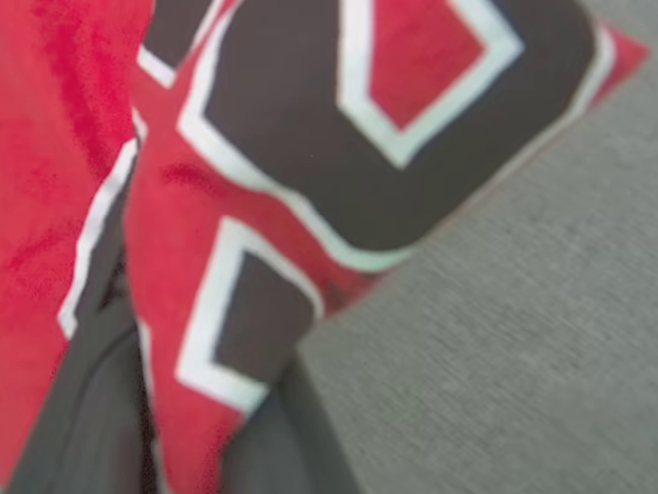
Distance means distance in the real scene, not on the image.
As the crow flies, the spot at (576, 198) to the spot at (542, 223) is 1.3 centimeters.
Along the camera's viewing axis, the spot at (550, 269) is 21.6 centimeters out.
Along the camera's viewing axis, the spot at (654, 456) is 21.9 centimeters out.
